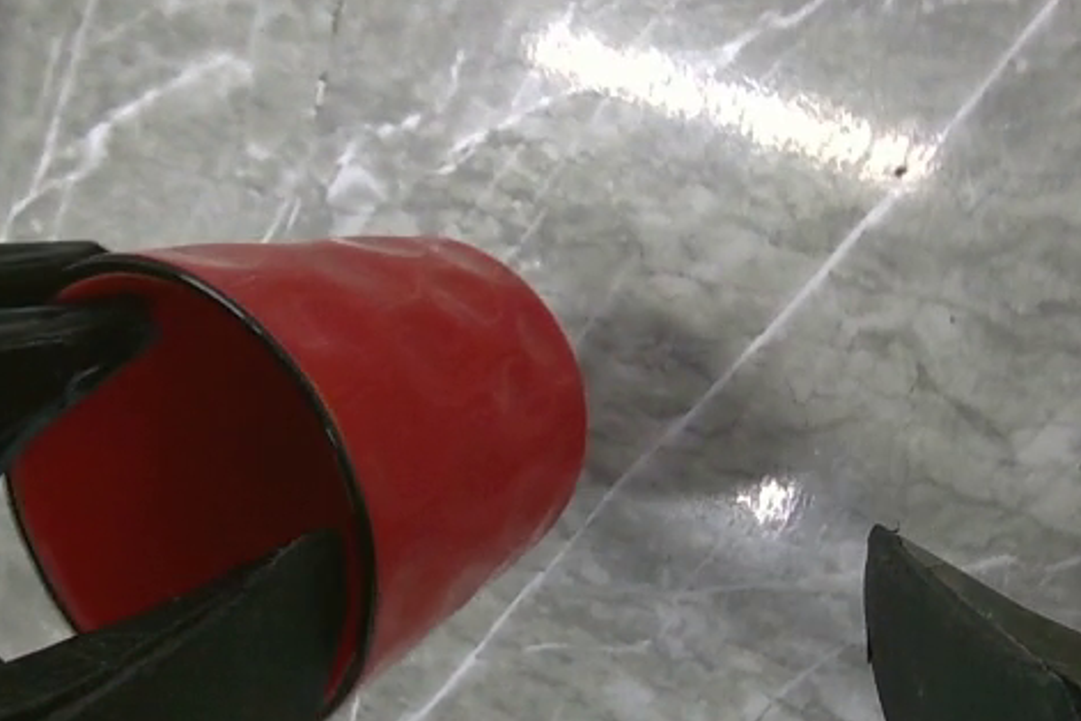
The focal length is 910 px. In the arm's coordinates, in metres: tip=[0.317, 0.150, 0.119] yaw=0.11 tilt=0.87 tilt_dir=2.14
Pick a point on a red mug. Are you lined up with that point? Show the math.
Red mug: pixel (370, 389)
Going straight down, the gripper lands at: (799, 469)
Gap right in the picture ≈ -0.031 m
Gap up in the picture ≈ 0.028 m
Picture right, in the arm's axes = (cos(yaw), sin(yaw)) = (cos(0.11), sin(0.11)) = (0.994, 0.110)
Picture up, in the arm's axes = (-sin(yaw), cos(yaw)) = (-0.110, 0.994)
Move = gap right × picture right + gap up × picture up = -0.031 × (0.994, 0.110) + 0.028 × (-0.110, 0.994) = (-0.034, 0.024) m
Target = tip + move = (0.317, 0.150) + (-0.034, 0.024) = (0.283, 0.174) m
Distance to move = √((-0.034)² + 0.024²) = 0.042 m
Lined up (within 0.02 m)? 0.042 ≥ 0.02, so no
